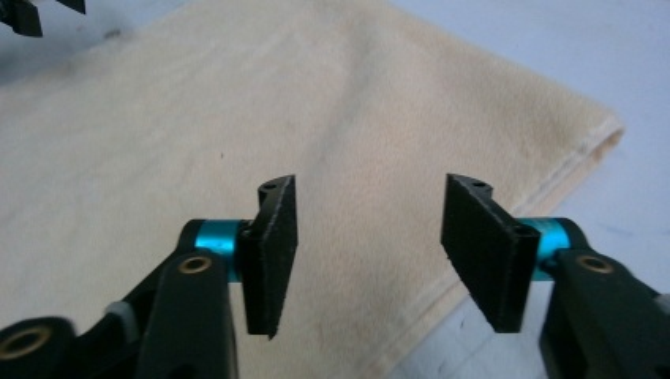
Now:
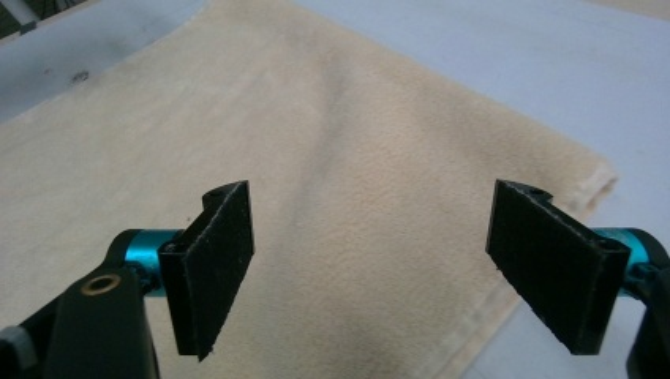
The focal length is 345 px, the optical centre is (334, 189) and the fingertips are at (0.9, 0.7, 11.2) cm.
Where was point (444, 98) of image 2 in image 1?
[465, 60]
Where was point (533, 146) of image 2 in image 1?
[548, 99]
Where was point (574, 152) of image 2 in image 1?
[586, 104]
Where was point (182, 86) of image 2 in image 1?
[213, 43]
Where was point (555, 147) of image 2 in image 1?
[568, 100]
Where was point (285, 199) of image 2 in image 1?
[313, 140]
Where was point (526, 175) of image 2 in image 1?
[540, 125]
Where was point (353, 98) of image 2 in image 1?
[379, 56]
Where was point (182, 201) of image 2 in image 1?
[215, 140]
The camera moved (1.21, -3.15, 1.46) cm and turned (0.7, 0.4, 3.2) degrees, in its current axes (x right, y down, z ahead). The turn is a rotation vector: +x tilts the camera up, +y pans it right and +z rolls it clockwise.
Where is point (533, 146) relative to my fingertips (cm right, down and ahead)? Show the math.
Same point in image 1: (548, 99)
Lens distortion: small
With the camera's turn undone = (548, 99) rotated by (-0.7, -0.4, -3.2) degrees = (539, 92)
Disparity in y = 92 - 146 = -54 px
Pixels from centre = 92 - 189 = -97 px
Depth = (focal length * move down - pixels from centre * move ahead) / disparity = (345 * (-3.15) - (-97) * 1.46) / (-54) = (-1086.75 - (-141.62)) / (-54) = -945.13 / (-54) = 17.5 cm
Right of the camera = (x - centre x) * depth / focal length = (533 - 334) * 17.5 / 345 = 10.1 cm
Down from the camera = (y - centre y) * depth / focal length = (146 - 189) * 17.5 / 345 = -2.2 cm
From the fingertips = (right, down, depth) - fingertips = (10.1, -2.2, 17.5) - (0.9, 0.7, 11.2) = (9.2, -2.9, 6.3) cm
Would closing now pinch that exact spot? no
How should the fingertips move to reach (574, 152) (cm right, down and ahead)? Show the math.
Same point in image 1: (586, 104)
Lens distortion: small
With the camera's turn undone = (586, 104) rotated by (-0.7, -0.4, -3.2) degrees = (577, 95)
Disparity in y = 95 - 152 = -57 px
Pixels from centre = 95 - 189 = -94 px
Depth = (focal length * move down - pixels from centre * move ahead) / disparity = (345 * (-3.15) - (-94) * 1.46) / (-57) = (-1086.75 - (-137.24)) / (-57) = -949.51 / (-57) = 16.7 cm
Right of the camera = (x - centre x) * depth / focal length = (574 - 334) * 16.7 / 345 = 11.6 cm
Down from the camera = (y - centre y) * depth / focal length = (152 - 189) * 16.7 / 345 = -1.8 cm
From the fingertips = (right, down, depth) - fingertips = (11.6, -1.8, 16.7) - (0.9, 0.7, 11.2) = (10.7, -2.5, 5.5) cm
Would closing now pinch that exact spot? no
